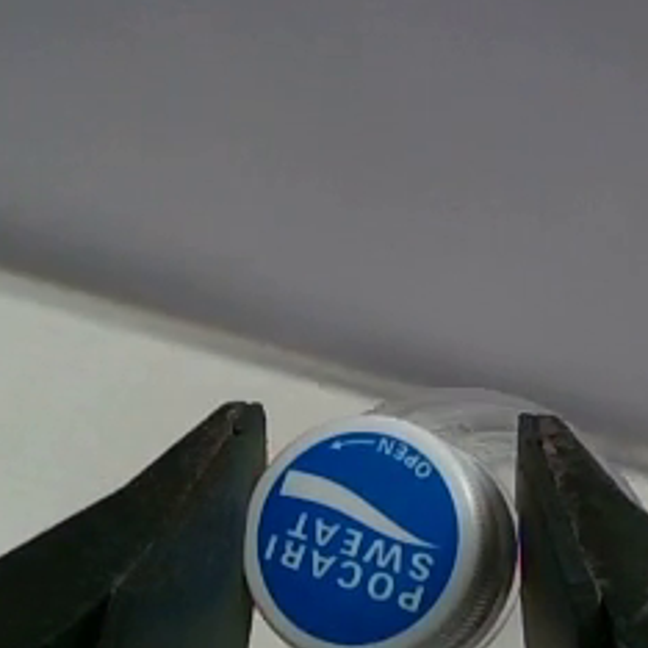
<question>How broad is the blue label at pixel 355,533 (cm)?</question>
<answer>2.2 centimetres</answer>
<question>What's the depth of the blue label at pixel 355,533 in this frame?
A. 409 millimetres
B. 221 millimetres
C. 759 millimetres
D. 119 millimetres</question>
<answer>D.</answer>
